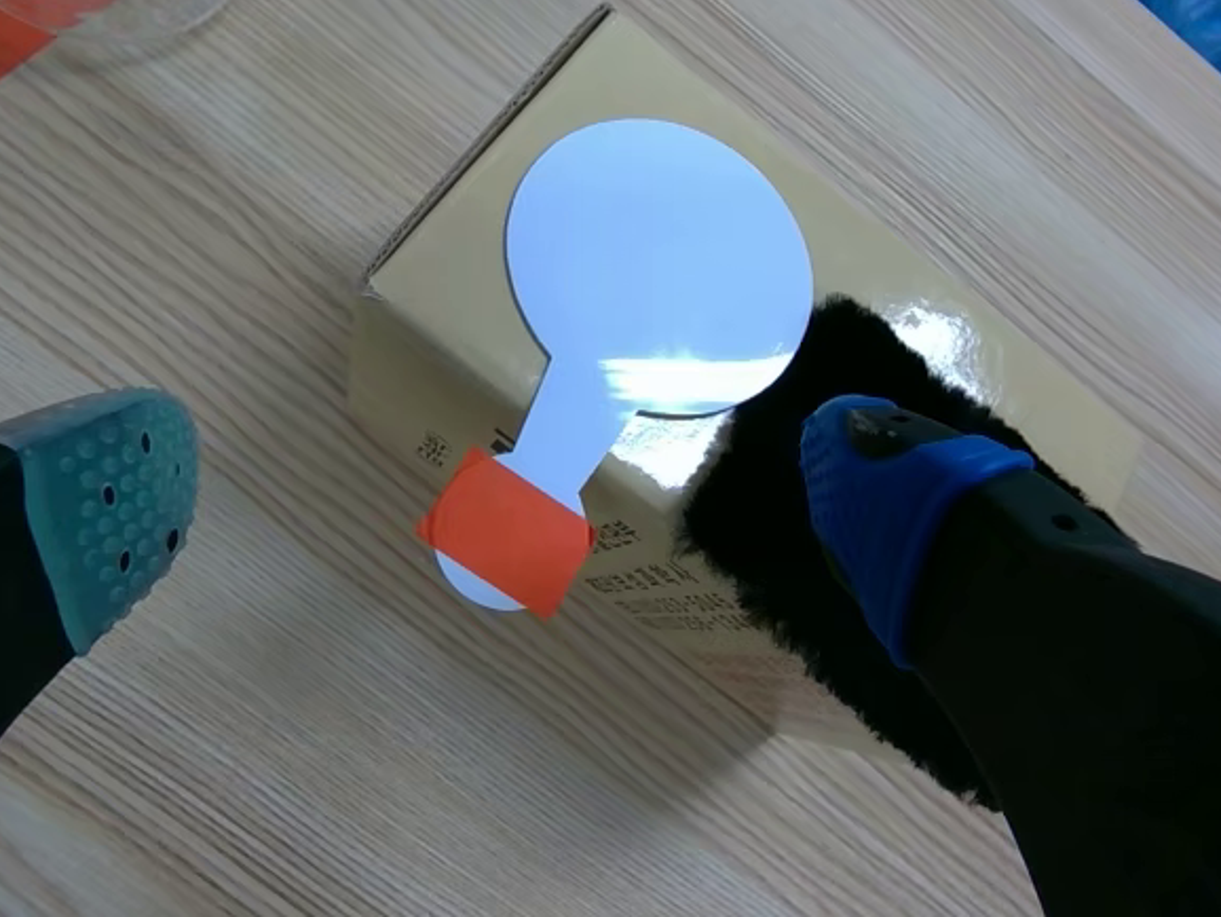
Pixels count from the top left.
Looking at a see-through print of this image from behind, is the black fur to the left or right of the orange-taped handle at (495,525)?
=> left
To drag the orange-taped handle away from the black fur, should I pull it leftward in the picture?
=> yes
